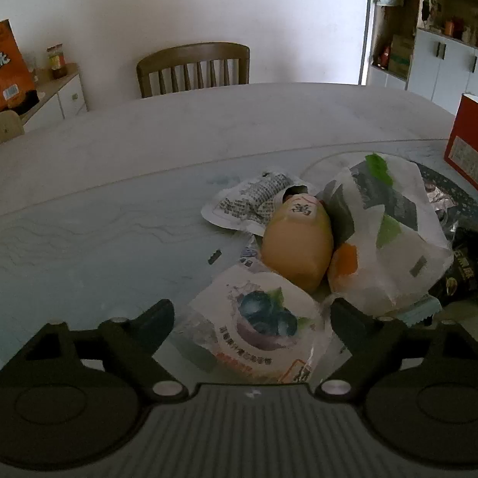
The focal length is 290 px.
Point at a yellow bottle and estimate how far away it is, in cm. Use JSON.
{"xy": [298, 241], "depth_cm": 17.7}
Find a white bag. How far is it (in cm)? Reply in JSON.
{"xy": [384, 219], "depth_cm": 15.9}
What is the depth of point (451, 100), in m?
1.74
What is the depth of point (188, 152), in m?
0.34
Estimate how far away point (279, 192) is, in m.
0.25
